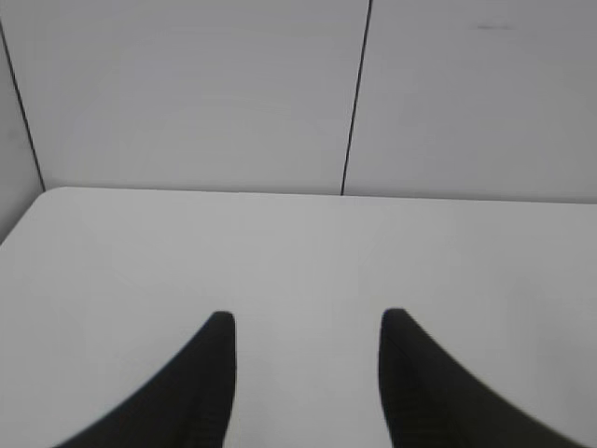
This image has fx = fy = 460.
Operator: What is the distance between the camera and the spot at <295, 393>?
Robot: 37 centimetres.
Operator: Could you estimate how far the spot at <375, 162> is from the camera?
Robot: 60 centimetres.
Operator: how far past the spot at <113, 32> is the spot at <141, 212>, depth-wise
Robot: 7 centimetres.
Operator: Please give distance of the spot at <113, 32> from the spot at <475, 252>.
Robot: 47 centimetres.
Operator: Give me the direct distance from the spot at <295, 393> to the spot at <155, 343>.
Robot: 13 centimetres.
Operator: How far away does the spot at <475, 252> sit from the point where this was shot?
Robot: 55 centimetres.
